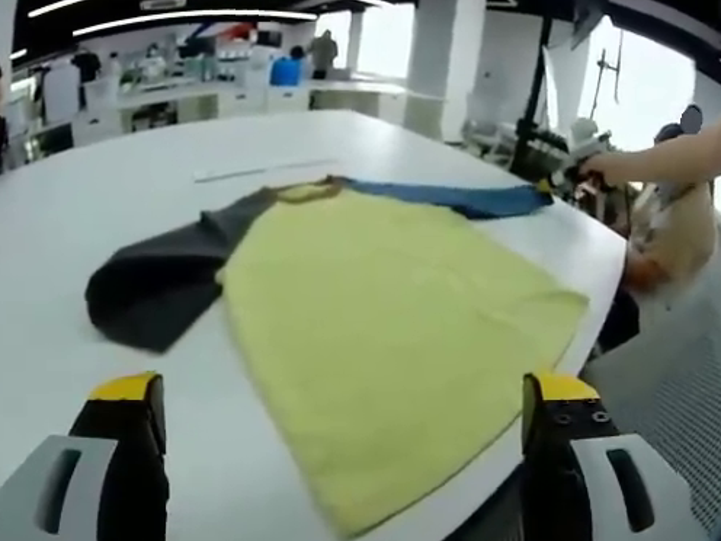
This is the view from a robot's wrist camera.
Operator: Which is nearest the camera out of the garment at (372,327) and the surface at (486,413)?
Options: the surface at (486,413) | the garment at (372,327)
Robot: the surface at (486,413)
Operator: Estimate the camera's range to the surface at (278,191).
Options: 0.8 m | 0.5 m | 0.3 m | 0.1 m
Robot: 0.5 m
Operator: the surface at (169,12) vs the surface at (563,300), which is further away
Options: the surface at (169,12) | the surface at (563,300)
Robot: the surface at (169,12)
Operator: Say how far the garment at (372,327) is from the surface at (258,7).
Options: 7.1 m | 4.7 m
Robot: 7.1 m
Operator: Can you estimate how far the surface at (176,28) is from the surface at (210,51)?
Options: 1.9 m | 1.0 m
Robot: 1.0 m
